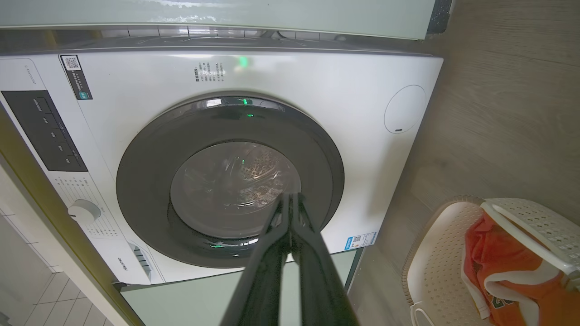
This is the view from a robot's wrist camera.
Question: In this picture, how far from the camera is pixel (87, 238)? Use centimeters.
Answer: Around 52.5 cm

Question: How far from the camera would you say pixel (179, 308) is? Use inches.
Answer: Around 27.8 in

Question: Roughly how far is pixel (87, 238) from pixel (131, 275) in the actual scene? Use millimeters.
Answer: Around 150 mm

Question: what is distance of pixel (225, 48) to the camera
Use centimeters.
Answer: Around 37.1 cm

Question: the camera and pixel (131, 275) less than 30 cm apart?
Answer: No

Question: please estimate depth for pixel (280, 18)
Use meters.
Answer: Around 0.366 m

